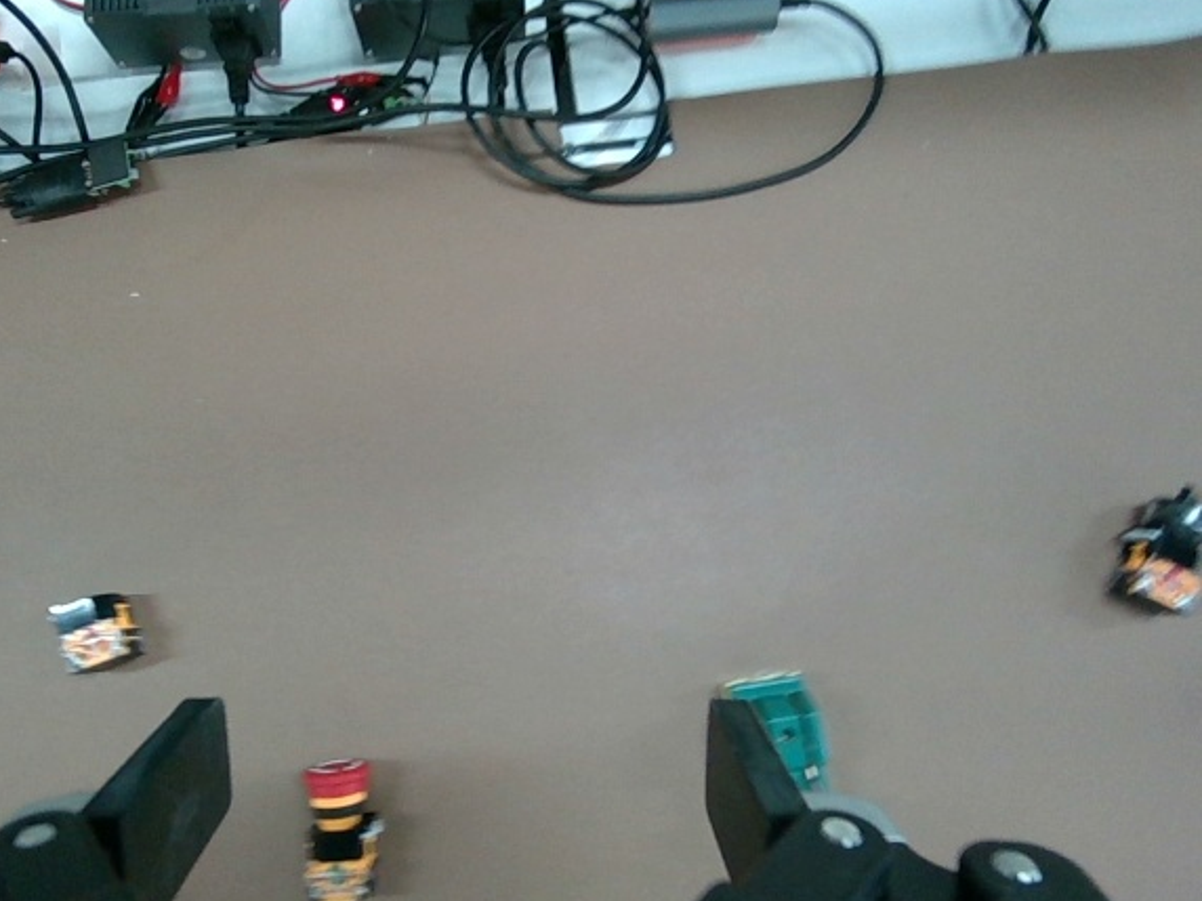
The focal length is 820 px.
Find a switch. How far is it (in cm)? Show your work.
Position in the image: (786, 721)
Edge pixels: (750, 676), (829, 763)
Span in pixels = √((829 - 750)² + (763 - 676)²) = 118 px
Actual span ≈ 6.4 cm
Distance = focal length · actual span / span in pixels = 820 · 6.4 / 118 = 44.5 cm
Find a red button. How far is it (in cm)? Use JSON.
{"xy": [337, 782], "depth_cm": 46.2}
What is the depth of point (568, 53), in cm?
59.0
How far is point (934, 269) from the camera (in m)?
0.557
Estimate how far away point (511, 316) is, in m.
0.552
